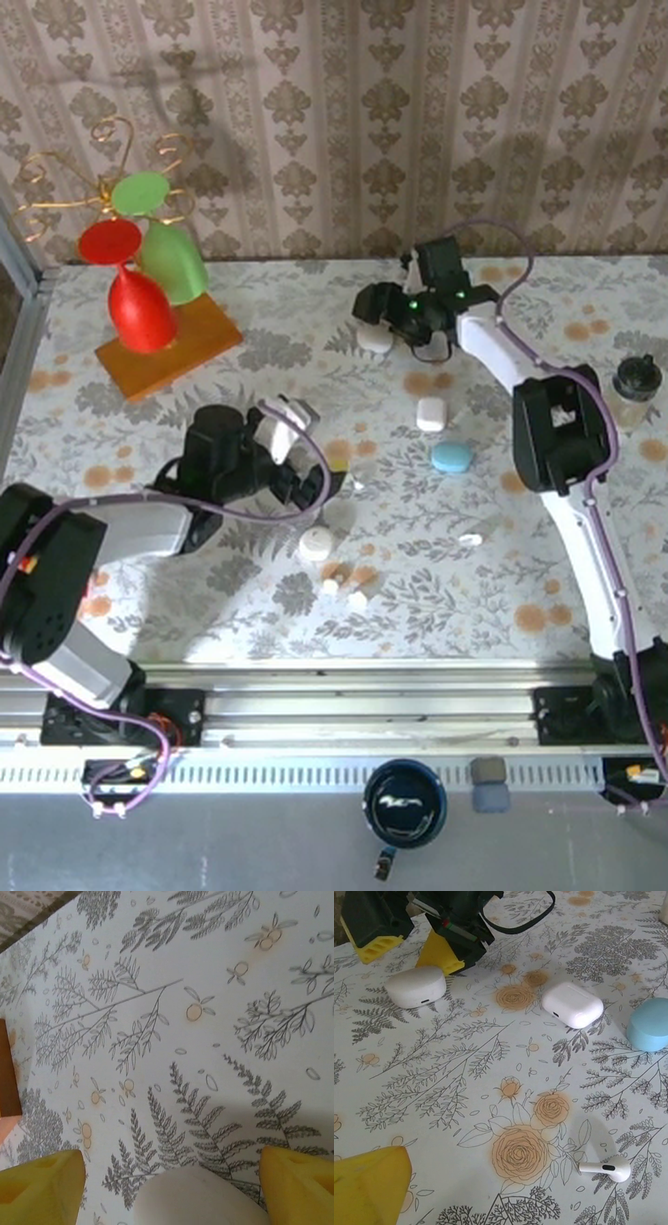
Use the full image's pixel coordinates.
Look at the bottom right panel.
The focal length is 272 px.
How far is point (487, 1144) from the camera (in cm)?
19.2
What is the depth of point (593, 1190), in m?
0.172
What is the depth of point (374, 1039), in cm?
25.9
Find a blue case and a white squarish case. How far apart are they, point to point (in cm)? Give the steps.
Blue case: at (656, 1024), depth ≈ 23.3 cm
White squarish case: at (573, 1004), depth ≈ 25.8 cm
Gap across the image ≈ 7.3 cm
Depth gap = 25.8 − 23.3 = 2.5 cm
Distance = √(gap across the image² + depth gap²) = √(7.3² + 2.5²) = 7.7 cm
